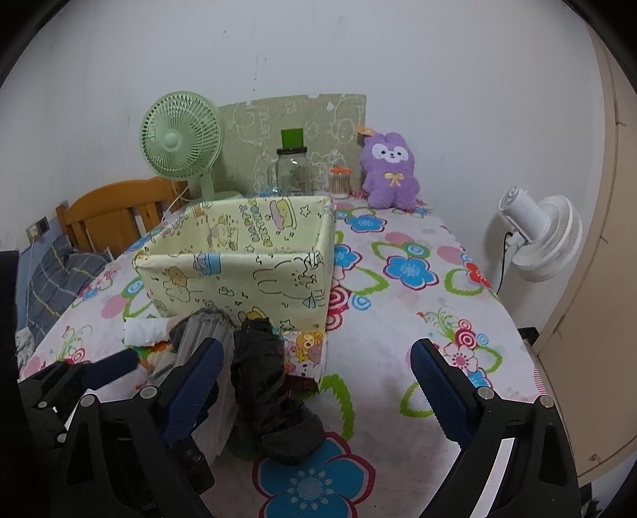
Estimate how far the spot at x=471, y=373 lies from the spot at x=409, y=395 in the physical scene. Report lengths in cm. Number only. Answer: 7.2
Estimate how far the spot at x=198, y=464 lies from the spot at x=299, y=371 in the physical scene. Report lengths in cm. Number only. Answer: 12.3
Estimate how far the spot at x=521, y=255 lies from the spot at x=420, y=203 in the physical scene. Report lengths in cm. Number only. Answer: 35.2
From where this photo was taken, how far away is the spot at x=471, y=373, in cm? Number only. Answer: 18.9
